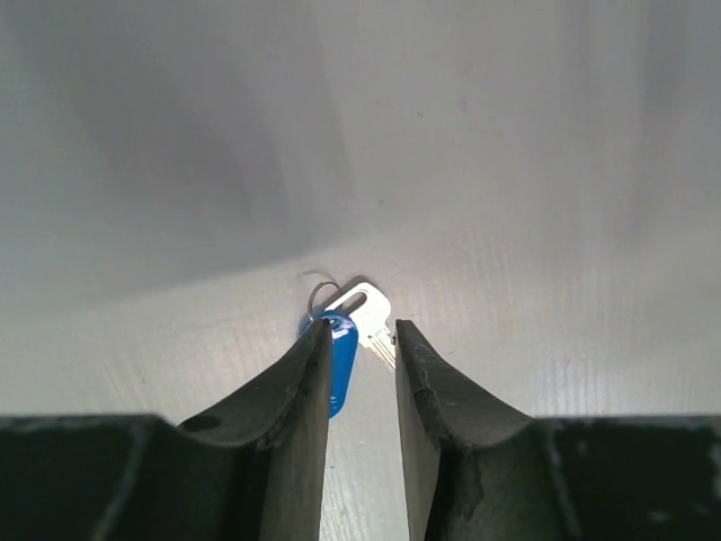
**Say how far the spot at column 347, row 80 is from the spot at column 630, row 204. [inches]**
I'd say 5.3 in.

**Range to the spot at column 347, row 80 in inches?**
About 6.3 in from the camera.

**The spot at column 148, row 178 and the spot at column 615, row 256: which of them is farther from the lens?**
Farther: the spot at column 615, row 256

**What's the camera depth reading for the spot at column 228, row 168 in inches?**
The spot at column 228, row 168 sits about 6.2 in away.

**Answer this for the image: the spot at column 58, row 405 closer to the camera than the spot at column 464, row 360? True or false?**
True.

**Camera distance of the spot at column 630, row 204 in inches?**
Estimated at 8.2 in.

